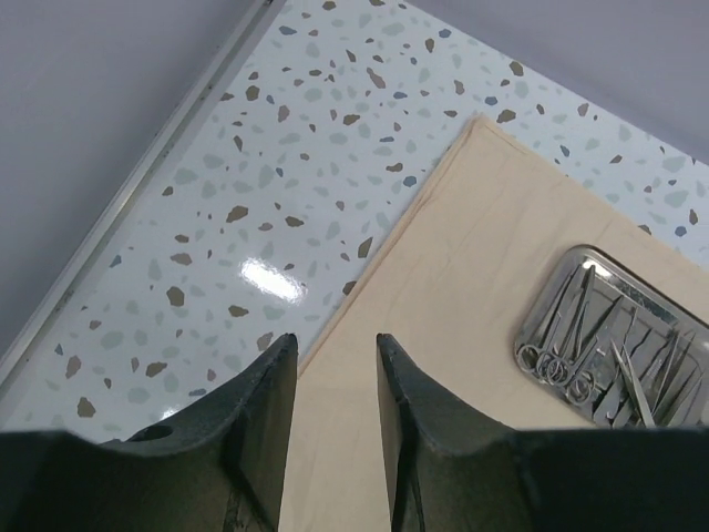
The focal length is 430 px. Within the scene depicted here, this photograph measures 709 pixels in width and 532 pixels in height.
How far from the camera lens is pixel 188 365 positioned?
411mm

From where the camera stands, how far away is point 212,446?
0.206 feet

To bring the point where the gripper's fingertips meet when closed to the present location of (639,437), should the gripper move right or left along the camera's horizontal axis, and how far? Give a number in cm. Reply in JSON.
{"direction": "right", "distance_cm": 3.0}

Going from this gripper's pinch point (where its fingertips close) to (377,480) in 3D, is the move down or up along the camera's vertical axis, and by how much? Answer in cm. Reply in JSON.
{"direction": "down", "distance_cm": 17.7}

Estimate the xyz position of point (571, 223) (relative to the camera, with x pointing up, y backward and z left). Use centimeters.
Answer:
(5.2, -48.4, -23.6)

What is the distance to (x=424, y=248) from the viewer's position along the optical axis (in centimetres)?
45.9

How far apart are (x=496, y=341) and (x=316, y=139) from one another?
0.289 metres

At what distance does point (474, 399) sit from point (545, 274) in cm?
15.6

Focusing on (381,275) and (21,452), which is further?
(381,275)

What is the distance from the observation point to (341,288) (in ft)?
1.447

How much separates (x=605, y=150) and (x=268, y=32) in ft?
1.369

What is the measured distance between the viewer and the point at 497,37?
51.7 centimetres

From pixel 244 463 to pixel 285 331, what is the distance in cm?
35.8

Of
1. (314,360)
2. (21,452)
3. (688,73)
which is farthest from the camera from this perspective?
(688,73)

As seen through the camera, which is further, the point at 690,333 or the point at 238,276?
the point at 690,333

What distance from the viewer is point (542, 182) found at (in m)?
0.490

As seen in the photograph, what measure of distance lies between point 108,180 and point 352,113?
0.875 feet

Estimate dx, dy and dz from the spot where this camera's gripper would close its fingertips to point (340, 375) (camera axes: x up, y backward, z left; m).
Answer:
(-0.079, -0.276, 0.013)

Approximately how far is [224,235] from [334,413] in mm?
209

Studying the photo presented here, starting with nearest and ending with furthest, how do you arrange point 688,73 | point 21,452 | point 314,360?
1. point 21,452
2. point 314,360
3. point 688,73

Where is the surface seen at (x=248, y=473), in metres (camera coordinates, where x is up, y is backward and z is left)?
(-0.037, -0.077, 0.020)

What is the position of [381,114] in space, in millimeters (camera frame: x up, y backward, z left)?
(174, -484, -22)

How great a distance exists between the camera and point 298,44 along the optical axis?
48.9 centimetres

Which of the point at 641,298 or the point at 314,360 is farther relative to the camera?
the point at 641,298

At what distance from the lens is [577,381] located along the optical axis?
44.8cm

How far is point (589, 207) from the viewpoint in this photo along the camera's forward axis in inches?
19.33

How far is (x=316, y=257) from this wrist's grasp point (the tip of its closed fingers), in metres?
0.301
